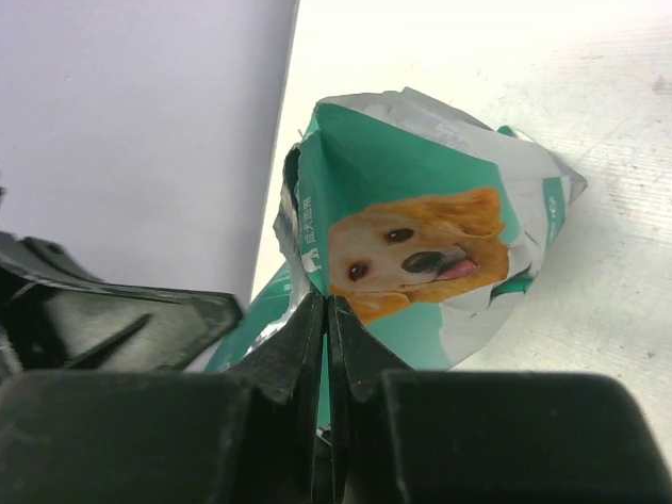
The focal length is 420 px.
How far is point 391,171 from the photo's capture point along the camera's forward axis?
0.174 m

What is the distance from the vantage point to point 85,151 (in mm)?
514

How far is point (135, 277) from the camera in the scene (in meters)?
0.602

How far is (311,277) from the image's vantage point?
5.28 inches

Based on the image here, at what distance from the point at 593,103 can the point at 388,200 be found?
30.8cm

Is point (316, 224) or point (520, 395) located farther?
point (316, 224)

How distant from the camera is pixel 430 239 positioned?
21.3 cm

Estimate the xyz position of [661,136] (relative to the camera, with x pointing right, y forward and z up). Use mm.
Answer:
(271, 345, 96)

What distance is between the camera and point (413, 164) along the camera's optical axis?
0.178 metres

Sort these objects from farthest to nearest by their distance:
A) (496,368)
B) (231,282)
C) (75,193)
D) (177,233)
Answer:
1. (231,282)
2. (177,233)
3. (75,193)
4. (496,368)

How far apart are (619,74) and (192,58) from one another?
512mm

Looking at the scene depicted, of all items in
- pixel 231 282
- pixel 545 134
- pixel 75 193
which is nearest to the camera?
pixel 545 134

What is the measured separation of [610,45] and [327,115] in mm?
358

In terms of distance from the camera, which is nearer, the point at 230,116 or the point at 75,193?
the point at 75,193

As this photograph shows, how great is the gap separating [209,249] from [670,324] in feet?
1.936

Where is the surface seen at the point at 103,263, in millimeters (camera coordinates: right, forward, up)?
(-315, 564, -16)

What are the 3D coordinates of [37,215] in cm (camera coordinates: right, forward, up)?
(-35.6, 49.4, 4.3)

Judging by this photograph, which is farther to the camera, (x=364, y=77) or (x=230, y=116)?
(x=230, y=116)

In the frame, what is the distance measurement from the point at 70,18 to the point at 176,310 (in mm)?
480

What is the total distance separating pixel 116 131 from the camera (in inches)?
20.99

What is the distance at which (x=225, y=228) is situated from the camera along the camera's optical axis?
2.265 ft

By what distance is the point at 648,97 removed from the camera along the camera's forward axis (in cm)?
35.1

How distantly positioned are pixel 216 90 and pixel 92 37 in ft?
0.563
